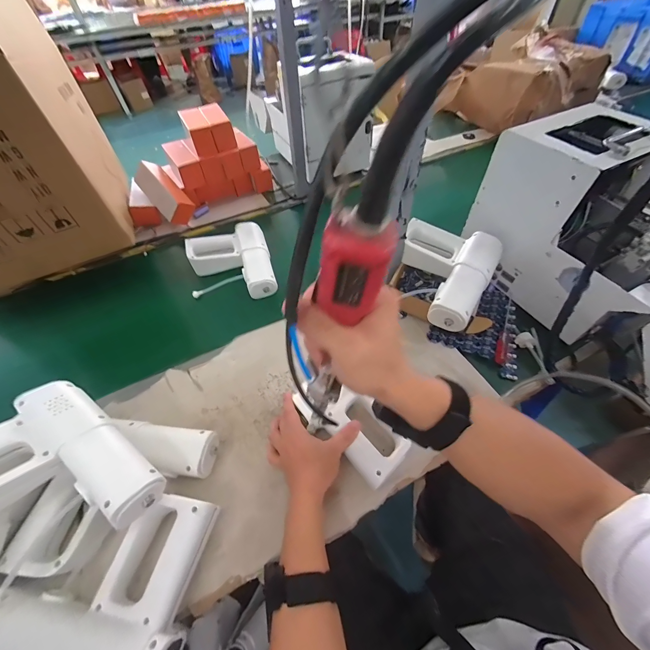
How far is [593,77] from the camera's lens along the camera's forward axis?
3.057 feet

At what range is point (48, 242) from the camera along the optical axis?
63.0 cm

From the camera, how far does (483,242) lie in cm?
53.9

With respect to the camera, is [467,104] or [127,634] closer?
[127,634]

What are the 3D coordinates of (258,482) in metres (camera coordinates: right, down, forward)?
(-0.094, 0.224, 0.427)

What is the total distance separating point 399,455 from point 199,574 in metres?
0.295

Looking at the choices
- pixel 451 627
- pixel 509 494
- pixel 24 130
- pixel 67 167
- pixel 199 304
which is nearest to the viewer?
pixel 509 494

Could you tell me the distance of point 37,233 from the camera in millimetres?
612

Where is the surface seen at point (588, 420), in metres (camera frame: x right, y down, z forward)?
(1.026, 0.371, 1.167)

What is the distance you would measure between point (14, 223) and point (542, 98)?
4.685ft

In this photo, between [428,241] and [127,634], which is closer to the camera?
[127,634]

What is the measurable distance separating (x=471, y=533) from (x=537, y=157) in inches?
26.48

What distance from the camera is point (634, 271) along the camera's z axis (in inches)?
17.70

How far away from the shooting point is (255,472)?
17.22 inches

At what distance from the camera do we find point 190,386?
52.5cm

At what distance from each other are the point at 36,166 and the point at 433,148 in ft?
3.745

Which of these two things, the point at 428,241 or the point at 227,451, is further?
the point at 428,241

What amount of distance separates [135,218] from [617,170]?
1.028 m

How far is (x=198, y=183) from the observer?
845mm

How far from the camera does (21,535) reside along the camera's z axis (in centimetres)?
36.6

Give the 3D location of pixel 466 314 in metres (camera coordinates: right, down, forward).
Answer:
(0.225, -0.017, 0.478)

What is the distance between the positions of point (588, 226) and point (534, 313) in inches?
6.77

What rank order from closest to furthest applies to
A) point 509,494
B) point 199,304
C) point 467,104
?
point 509,494, point 199,304, point 467,104
